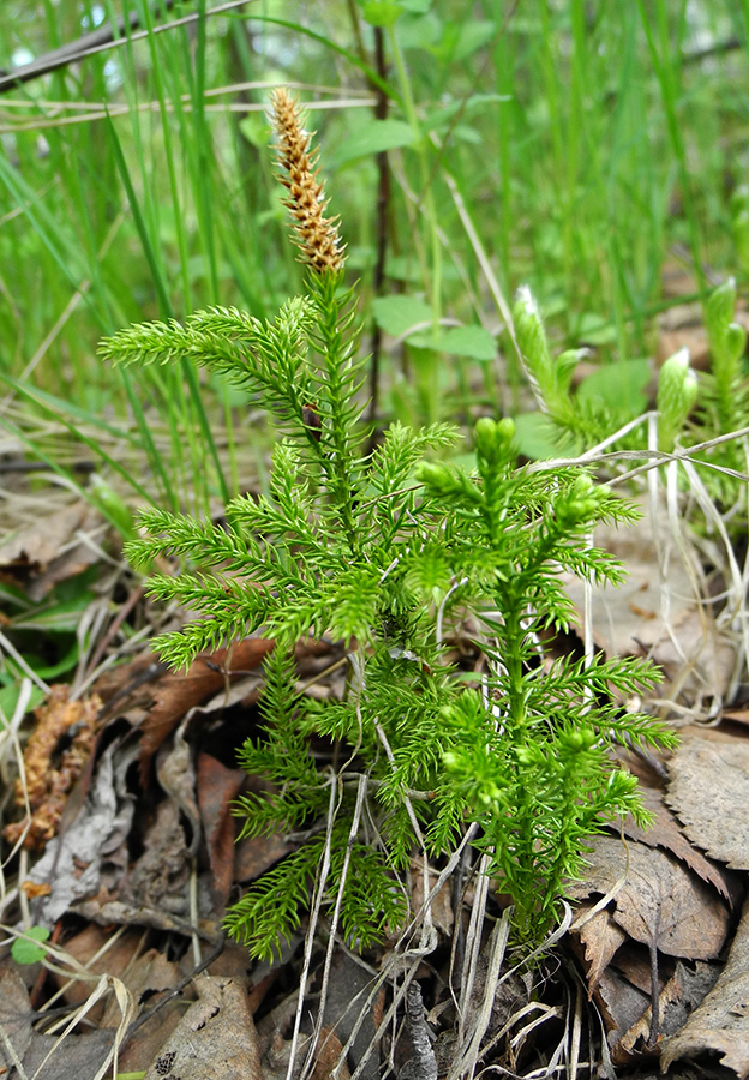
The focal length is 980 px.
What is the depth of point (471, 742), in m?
0.156
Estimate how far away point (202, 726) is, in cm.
24.1
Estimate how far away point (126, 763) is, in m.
0.248
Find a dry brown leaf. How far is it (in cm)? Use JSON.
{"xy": [219, 821], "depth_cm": 22.1}
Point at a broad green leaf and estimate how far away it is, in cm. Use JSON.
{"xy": [459, 342], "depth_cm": 28.4}
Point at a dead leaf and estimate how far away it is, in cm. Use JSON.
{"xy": [88, 838], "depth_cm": 23.9}
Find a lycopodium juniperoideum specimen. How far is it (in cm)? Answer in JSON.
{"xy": [396, 619], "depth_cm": 17.7}
